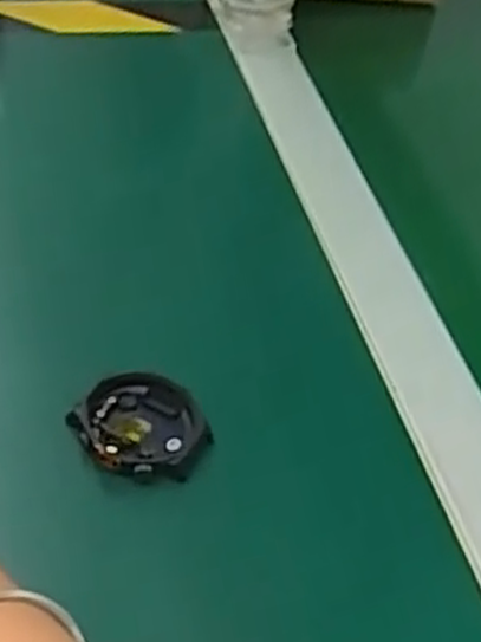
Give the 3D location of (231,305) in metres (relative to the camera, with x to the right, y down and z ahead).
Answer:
(-0.006, -0.008, 0.521)

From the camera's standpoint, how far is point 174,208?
1.762ft

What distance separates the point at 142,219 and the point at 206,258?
1.65 inches

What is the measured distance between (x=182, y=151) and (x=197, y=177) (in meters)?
0.024

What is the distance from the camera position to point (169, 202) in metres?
0.539

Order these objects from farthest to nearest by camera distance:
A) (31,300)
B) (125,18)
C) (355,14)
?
1. (355,14)
2. (125,18)
3. (31,300)

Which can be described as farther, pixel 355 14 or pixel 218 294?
pixel 355 14

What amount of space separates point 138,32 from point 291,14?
0.099m

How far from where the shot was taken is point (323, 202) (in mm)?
531

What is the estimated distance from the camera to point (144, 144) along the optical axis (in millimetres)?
563

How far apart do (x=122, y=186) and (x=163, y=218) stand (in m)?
0.032

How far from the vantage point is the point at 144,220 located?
1.745 ft

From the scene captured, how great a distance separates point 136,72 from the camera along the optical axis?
0.607m

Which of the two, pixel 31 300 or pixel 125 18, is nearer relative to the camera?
pixel 31 300

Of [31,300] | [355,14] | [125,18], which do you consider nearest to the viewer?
[31,300]

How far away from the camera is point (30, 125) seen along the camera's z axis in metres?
0.555

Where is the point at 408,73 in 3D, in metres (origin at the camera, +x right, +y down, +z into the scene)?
(0.124, -0.184, 0.752)

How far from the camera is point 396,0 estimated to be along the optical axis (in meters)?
0.715

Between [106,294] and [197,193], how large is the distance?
0.269 feet

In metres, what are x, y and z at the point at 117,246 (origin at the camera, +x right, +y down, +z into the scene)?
(-0.068, -0.041, 0.524)

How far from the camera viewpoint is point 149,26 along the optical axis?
628mm
